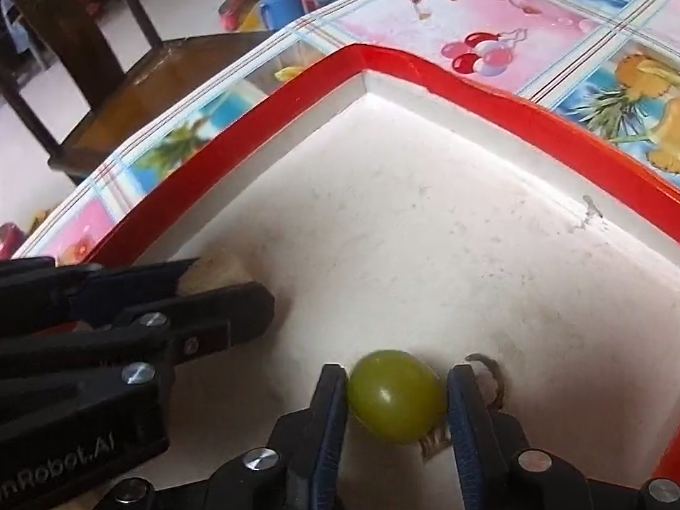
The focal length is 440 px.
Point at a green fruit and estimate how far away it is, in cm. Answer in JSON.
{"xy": [397, 397], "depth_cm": 10.8}
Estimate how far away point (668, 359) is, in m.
0.122
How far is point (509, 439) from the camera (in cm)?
8.8
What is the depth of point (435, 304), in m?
0.145
